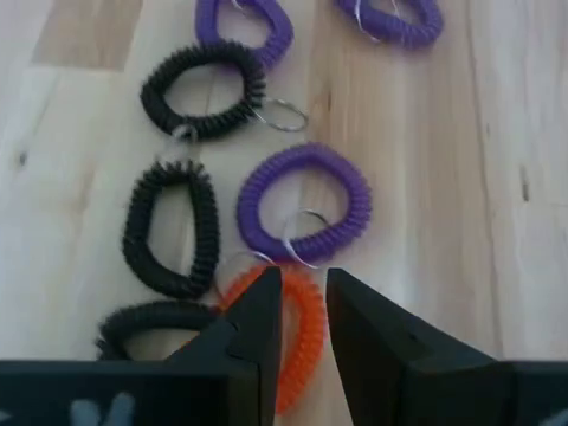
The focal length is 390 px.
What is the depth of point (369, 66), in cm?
18.1
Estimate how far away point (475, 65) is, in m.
0.18
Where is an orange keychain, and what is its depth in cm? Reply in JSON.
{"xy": [302, 296], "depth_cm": 14.2}
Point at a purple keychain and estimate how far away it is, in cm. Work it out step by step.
Pixel: (311, 247)
Endpoints: (249, 245), (354, 167)
Span in pixels = sqrt((354 - 249)**2 + (245 - 167)**2) = 131 px
Physical span ~ 5.3 cm
Distance from the camera = focal length * physical span / span in pixels = 390 * 5.3 / 131 = 15.8 cm
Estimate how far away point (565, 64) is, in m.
0.18
